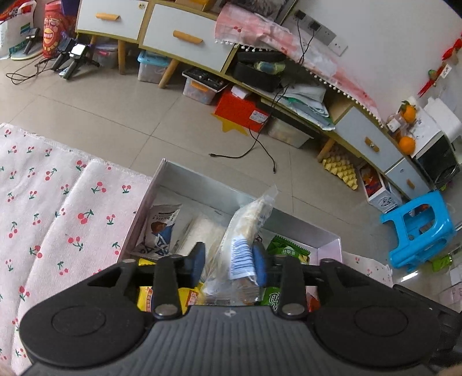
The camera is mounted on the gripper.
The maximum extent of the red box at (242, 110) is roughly 22.3 centimeters.
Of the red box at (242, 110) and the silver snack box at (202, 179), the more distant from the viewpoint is the red box.
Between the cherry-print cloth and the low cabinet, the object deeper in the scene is the low cabinet.
